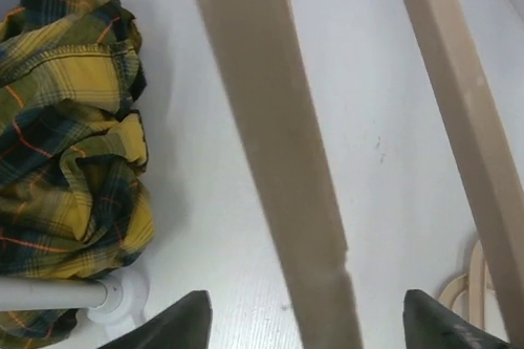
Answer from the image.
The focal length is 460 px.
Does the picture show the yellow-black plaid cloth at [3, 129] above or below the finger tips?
above
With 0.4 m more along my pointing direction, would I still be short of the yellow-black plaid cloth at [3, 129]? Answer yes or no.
no
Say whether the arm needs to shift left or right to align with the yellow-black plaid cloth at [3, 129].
left
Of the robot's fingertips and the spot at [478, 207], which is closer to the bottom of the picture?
the robot's fingertips
